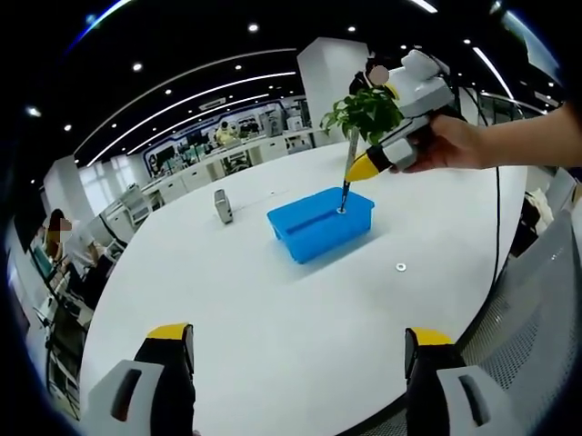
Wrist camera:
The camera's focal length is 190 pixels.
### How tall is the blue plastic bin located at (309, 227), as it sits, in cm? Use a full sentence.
In this pose, the height of the blue plastic bin located at (309, 227) is 5.2 cm.

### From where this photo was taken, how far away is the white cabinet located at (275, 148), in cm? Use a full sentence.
The white cabinet located at (275, 148) lies at roughly 252.4 cm from the camera.

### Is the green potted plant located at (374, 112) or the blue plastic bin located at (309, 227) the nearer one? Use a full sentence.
The green potted plant located at (374, 112) and the blue plastic bin located at (309, 227) differ in depth, and the closer of them is the blue plastic bin.

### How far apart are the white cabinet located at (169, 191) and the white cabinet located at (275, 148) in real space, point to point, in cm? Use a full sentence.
The white cabinet located at (169, 191) and the white cabinet located at (275, 148) sit about 163.6 cm from each other.

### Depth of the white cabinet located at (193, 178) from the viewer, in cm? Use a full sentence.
The camera is separated from the white cabinet located at (193, 178) by 223.2 cm.

